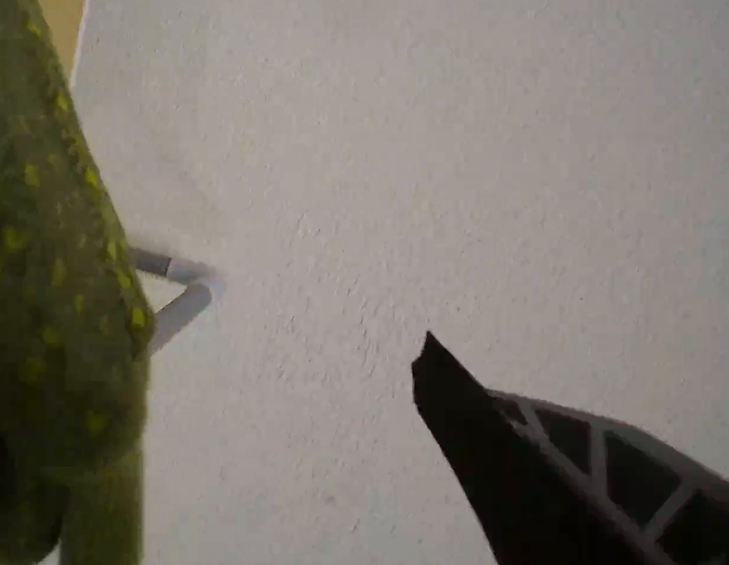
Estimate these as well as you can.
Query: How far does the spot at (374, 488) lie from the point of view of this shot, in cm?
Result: 38 cm
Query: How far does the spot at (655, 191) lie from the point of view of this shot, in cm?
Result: 31 cm
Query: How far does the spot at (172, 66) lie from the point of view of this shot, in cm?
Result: 31 cm
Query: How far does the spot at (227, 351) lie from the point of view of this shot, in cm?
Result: 36 cm
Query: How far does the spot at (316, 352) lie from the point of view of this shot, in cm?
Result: 35 cm
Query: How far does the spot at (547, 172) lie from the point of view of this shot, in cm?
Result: 32 cm
